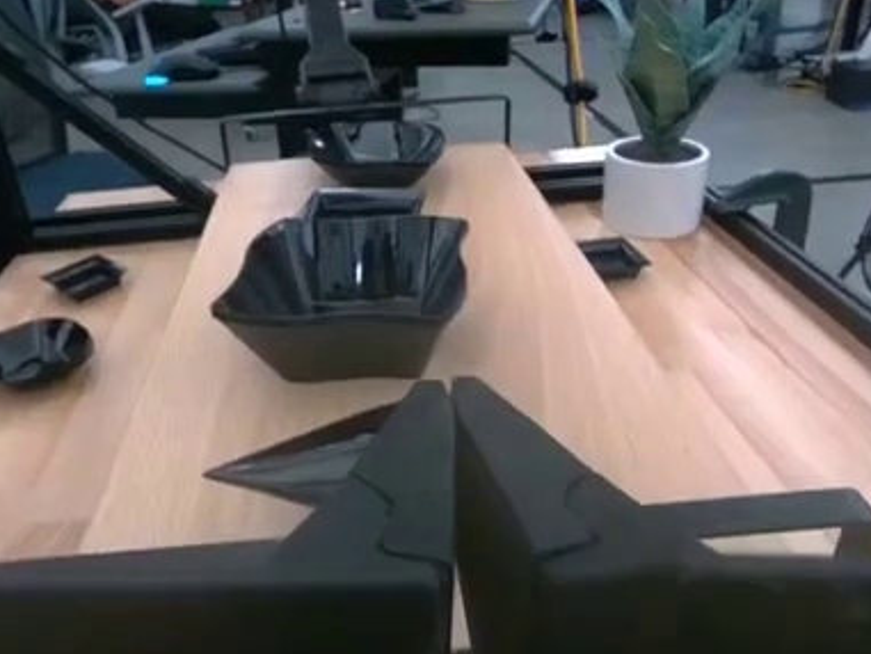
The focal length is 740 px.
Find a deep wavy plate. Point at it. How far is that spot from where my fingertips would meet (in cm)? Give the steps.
Where the fingertips would meet: pixel (450, 411), depth: about 10.9 cm
Deep wavy plate: pixel (346, 291), depth: about 29.3 cm
Ahead = object depth - fingertip depth = 29.3 - 10.9 = 18.4 cm
Right of the fingertips: about -2.3 cm
Down from the fingertips: about -1.6 cm
Straight-line distance = sqrt(ahead^2 + right^2 + down^2) = sqrt(18.4^2 + (-2.3)^2 + (-1.6)^2) = 18.6 cm
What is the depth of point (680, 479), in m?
0.222
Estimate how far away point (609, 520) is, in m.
0.065
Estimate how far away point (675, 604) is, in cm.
4.2
